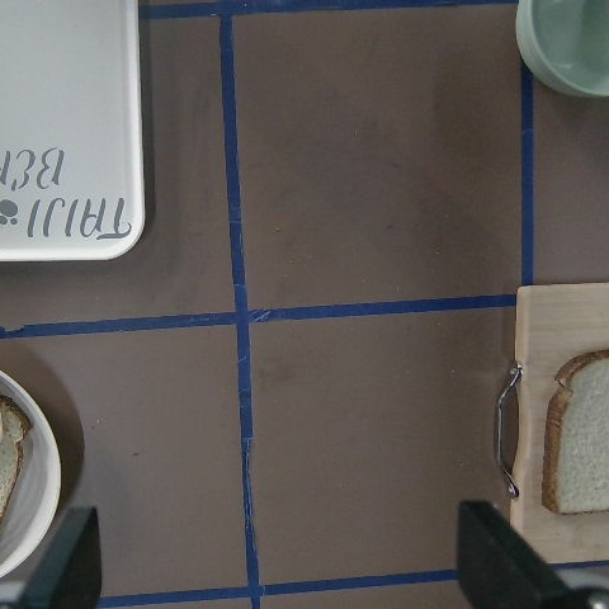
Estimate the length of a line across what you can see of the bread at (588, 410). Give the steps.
Physical span ≈ 13.2 cm
Edge pixels: (588, 353), (588, 511)
Apparent span = 511 - 353 = 158 px
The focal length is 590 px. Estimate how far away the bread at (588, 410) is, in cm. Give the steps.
Depth = focal length · physical span / apparent span = 590 · 13.2 / 158 = 49.3 cm
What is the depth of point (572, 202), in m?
0.47
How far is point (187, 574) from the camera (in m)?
0.50
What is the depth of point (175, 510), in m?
0.49
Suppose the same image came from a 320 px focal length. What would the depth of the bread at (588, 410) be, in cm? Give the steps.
Depth = focal length · physical span / apparent span = 320 · 13.2 / 158 = 26.7 cm
